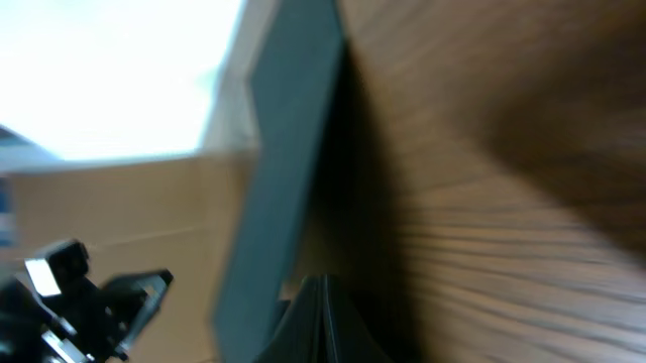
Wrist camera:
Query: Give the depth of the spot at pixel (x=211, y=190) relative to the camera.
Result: The spot at pixel (x=211, y=190) sits 73.1 cm from the camera.
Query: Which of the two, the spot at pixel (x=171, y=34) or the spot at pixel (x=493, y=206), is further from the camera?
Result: Between the spot at pixel (x=493, y=206) and the spot at pixel (x=171, y=34), the one that lies farther from the camera is the spot at pixel (x=171, y=34).
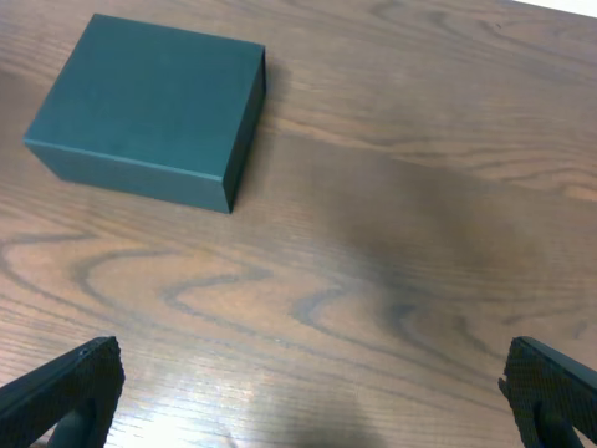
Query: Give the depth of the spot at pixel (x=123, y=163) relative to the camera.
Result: The spot at pixel (x=123, y=163) sits 39.6 cm from the camera.
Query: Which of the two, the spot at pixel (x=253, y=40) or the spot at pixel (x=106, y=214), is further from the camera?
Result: Between the spot at pixel (x=106, y=214) and the spot at pixel (x=253, y=40), the one that lies farther from the camera is the spot at pixel (x=253, y=40).
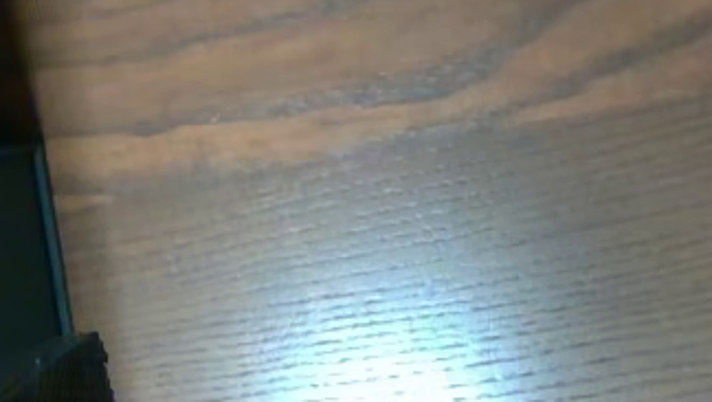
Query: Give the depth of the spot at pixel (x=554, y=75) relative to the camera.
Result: The spot at pixel (x=554, y=75) sits 21.7 cm from the camera.
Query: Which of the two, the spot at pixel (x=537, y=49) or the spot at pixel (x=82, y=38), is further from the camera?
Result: Between the spot at pixel (x=82, y=38) and the spot at pixel (x=537, y=49), the one that lies farther from the camera is the spot at pixel (x=82, y=38).
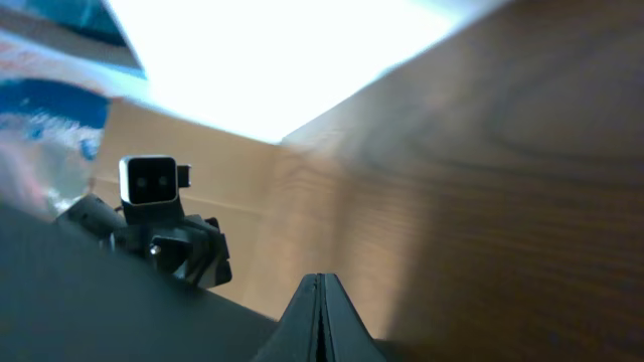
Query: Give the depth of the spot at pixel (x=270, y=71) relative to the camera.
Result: The spot at pixel (x=270, y=71) sits 50.9 cm from the camera.
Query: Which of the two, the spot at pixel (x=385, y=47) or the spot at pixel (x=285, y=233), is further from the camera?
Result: Between the spot at pixel (x=285, y=233) and the spot at pixel (x=385, y=47), the one that lies farther from the camera is the spot at pixel (x=285, y=233).
